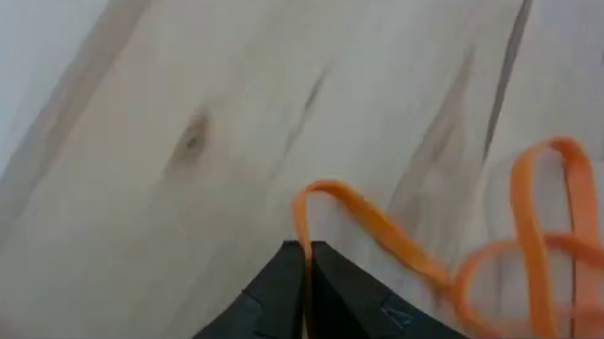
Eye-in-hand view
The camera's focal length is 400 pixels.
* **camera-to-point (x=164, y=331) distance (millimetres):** 101
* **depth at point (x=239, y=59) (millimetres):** 128
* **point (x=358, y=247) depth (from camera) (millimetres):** 114
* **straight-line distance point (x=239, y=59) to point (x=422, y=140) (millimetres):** 63
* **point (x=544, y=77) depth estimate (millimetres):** 137
